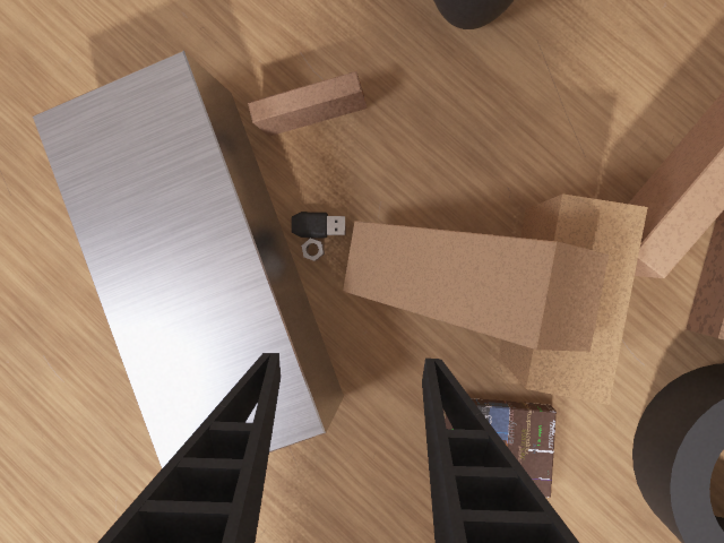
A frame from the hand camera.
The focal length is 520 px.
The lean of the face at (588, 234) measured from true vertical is 90 degrees.
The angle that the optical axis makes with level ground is 84 degrees.
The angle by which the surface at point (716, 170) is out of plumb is 89 degrees.
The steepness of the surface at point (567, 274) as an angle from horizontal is 42 degrees.
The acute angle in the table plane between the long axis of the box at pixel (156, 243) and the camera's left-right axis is 70 degrees.
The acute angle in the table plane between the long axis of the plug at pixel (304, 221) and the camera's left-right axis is 2 degrees.
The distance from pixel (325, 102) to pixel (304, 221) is 7 cm.
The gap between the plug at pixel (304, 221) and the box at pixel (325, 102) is 5 cm.
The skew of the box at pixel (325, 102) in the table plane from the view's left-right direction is 14 degrees.
